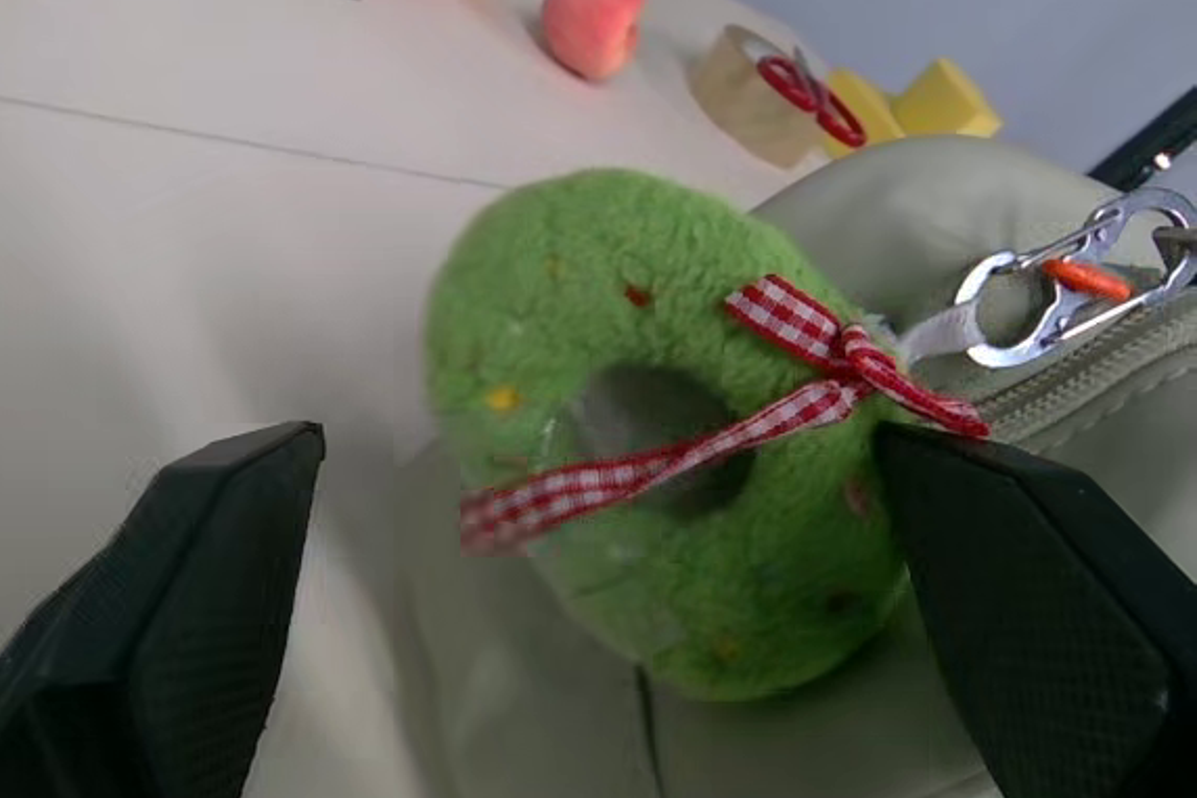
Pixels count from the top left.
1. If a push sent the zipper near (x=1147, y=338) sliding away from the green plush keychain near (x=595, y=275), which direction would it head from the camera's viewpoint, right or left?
right
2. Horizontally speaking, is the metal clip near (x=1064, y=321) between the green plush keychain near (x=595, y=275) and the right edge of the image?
yes
